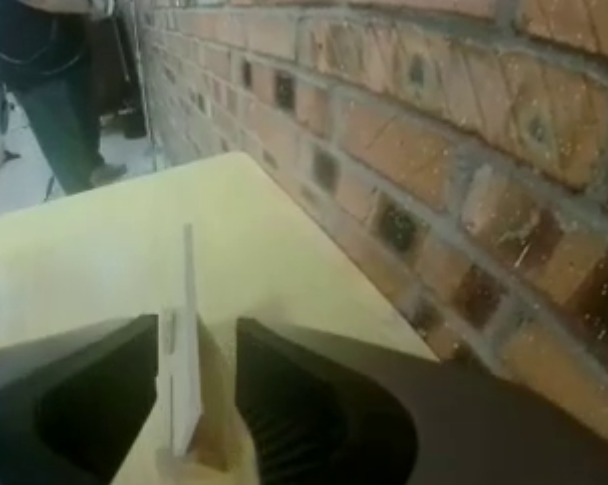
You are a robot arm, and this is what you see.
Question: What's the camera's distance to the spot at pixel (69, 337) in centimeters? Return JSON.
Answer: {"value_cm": 7.0}

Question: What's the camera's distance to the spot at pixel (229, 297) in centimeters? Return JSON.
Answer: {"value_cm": 28.9}

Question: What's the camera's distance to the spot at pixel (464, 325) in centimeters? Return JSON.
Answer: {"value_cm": 22.8}

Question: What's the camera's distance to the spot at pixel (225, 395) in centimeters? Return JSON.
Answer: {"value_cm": 22.2}

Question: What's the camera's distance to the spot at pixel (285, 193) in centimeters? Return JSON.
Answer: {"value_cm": 40.7}

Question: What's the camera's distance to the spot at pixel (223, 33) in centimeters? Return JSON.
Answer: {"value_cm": 37.0}

